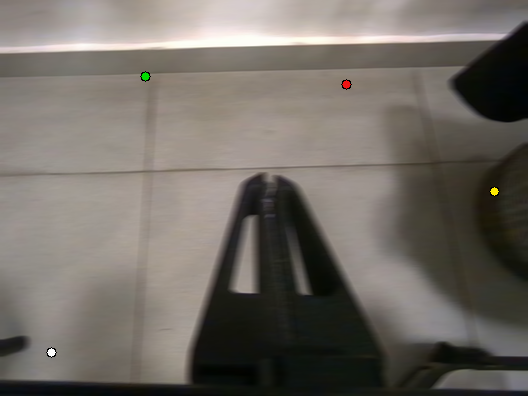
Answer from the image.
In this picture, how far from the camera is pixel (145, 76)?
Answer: Somewhere near 80.8 centimeters.
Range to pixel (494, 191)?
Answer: That's 67.7 centimeters.
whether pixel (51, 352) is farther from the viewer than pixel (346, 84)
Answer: no
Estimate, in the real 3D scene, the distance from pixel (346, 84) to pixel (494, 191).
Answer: Best guess: 36.7 centimeters.
